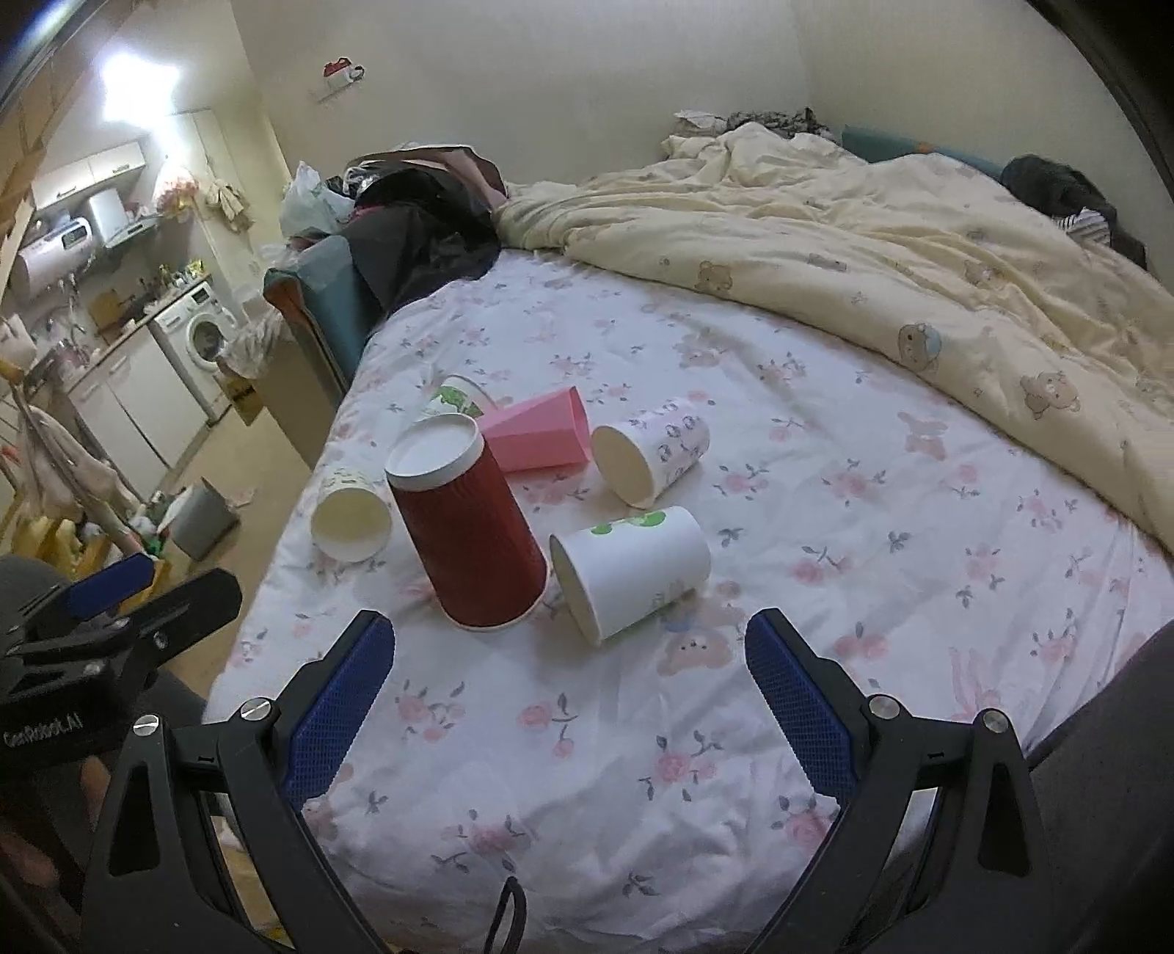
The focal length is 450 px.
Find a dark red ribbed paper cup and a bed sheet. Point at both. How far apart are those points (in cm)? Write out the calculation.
Dark red ribbed paper cup: pixel (475, 541), depth ≈ 25.6 cm
Bed sheet: pixel (629, 776), depth ≈ 19.2 cm
Gap across the image ≈ 14.2 cm
Depth gap = 25.6 − 19.2 = 6.4 cm
Straight-line distance = √(gap across the image² + depth gap²) = √(14.2² + 6.4²) = 15.6 cm
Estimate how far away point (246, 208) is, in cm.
210.0
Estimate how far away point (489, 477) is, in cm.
25.1
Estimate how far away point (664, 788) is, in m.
0.187
